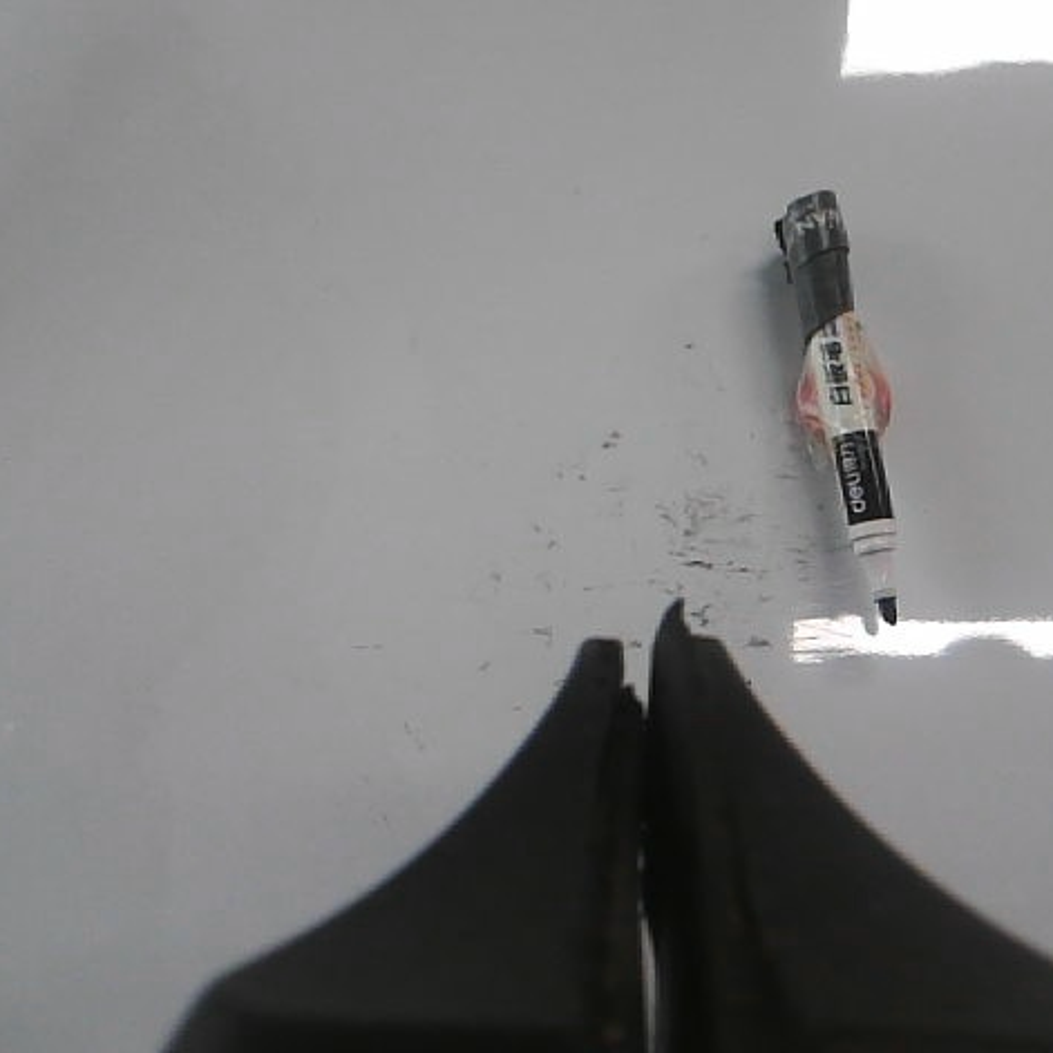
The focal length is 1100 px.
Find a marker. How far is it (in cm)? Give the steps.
Location: (846, 399)
Opposite edges: (819, 193), (863, 571)
Span in the image = √((863 − 819)² + (571 − 193)²) = 381 px
True span ≈ 11.9 cm
Distance from the camera = focal length × true span / span in the image = 1100 × 11.9 / 381 = 34.4 cm
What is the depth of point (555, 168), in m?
0.383
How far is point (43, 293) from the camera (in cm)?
38.4
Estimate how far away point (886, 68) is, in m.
0.383
